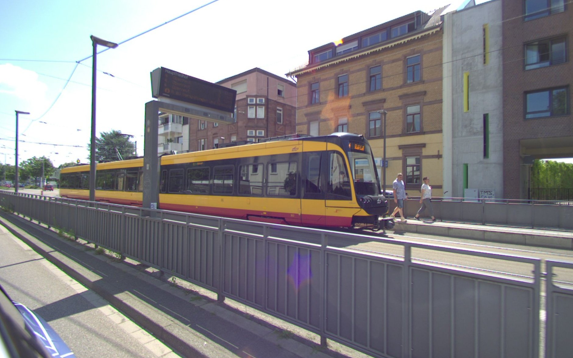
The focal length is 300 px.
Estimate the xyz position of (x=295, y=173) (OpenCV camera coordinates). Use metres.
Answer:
(0.31, -0.18, 10.79)

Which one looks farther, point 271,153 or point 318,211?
point 271,153

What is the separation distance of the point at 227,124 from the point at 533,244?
353 inches

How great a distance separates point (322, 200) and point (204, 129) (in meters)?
33.8

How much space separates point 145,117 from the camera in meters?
5.00

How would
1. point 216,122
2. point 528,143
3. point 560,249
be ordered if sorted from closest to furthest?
1. point 216,122
2. point 560,249
3. point 528,143

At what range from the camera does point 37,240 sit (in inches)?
289

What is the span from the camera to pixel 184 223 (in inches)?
526

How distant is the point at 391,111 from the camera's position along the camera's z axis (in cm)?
2377

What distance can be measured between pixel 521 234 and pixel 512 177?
11816 mm

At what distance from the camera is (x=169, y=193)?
16297 mm

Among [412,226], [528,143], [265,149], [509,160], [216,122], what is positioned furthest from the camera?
[528,143]

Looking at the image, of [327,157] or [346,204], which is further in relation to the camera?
[327,157]

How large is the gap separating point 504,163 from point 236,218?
16.8 metres

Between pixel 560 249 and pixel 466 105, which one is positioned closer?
pixel 560 249

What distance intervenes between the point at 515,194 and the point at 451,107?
6702mm

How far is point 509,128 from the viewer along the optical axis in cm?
1868

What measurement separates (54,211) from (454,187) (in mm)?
21802

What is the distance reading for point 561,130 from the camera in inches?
674

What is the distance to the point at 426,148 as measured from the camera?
21.9 metres

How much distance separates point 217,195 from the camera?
1366cm

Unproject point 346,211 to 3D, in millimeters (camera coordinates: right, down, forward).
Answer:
(1865, 980, 9526)

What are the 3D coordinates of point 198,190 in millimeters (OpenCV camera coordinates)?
(-5463, 682, 18779)
